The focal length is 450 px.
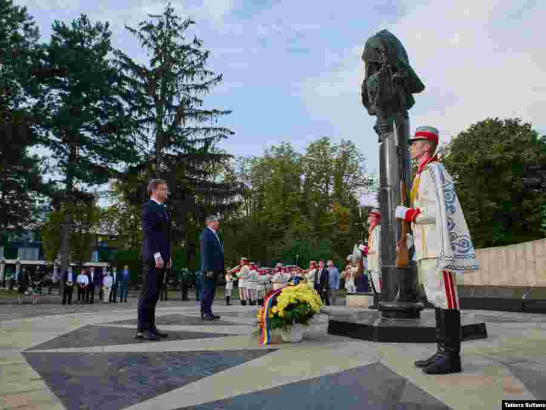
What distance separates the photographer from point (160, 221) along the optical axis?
20.1 ft

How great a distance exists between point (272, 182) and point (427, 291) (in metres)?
43.8

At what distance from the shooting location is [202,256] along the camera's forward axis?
836cm

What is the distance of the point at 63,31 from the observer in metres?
28.8

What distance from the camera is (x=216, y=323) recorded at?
26.7 feet

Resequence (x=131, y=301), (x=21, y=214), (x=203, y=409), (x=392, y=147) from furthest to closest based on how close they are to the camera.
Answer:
(x=21, y=214) → (x=131, y=301) → (x=392, y=147) → (x=203, y=409)

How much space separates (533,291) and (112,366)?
12.6 meters

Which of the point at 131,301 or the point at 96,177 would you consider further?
the point at 96,177

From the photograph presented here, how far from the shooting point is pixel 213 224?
862 cm

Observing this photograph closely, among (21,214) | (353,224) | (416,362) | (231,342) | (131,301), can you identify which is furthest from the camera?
(353,224)

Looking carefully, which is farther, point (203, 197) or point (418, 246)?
point (203, 197)

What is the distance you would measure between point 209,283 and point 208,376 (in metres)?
4.79

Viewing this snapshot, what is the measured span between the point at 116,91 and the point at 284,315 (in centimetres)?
2739

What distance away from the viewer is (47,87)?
1117 inches

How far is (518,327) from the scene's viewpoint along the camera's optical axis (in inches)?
309

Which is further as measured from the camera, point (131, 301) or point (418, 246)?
point (131, 301)

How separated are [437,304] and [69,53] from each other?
29.7 metres

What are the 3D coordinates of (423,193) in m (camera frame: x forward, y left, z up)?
(4.09, -1.36, 0.10)

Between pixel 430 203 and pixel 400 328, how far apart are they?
6.93 feet

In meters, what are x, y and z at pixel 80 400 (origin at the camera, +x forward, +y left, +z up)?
(3.02, 1.29, -1.31)

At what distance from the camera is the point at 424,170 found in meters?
4.13

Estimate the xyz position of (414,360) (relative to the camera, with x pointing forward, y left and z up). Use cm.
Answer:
(427, -134, -147)

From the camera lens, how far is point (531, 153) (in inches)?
1471
